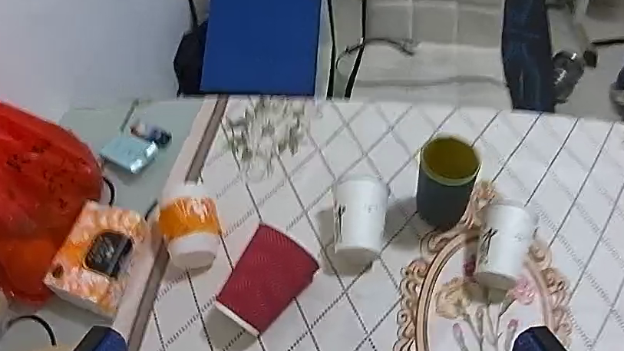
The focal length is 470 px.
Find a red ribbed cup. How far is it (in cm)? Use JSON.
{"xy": [266, 277], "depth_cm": 48.3}
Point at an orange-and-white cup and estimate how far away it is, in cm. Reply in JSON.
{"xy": [189, 223], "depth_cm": 53.1}
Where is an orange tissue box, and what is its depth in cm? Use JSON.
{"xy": [96, 258], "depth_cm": 52.3}
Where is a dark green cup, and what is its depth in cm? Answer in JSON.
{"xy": [447, 181], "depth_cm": 48.9}
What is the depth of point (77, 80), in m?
0.807
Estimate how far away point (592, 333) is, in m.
0.460
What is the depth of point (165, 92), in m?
1.167
